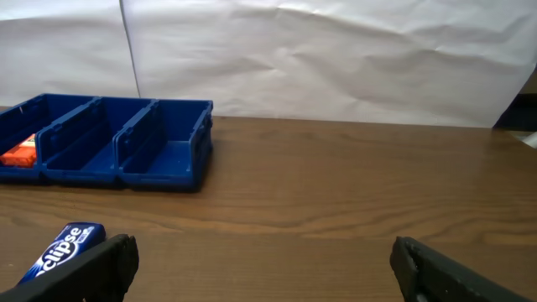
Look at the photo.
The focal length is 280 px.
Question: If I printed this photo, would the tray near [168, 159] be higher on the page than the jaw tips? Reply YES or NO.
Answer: YES

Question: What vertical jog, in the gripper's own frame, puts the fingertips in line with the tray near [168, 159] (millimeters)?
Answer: Down by 149mm

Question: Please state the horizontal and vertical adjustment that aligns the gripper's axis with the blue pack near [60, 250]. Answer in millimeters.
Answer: Left by 199mm and down by 130mm

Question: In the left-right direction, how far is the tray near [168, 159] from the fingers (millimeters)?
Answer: Left by 168mm

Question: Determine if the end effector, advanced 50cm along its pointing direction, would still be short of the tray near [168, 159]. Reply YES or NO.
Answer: NO

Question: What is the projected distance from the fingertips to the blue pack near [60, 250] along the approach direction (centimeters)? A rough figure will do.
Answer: 11cm

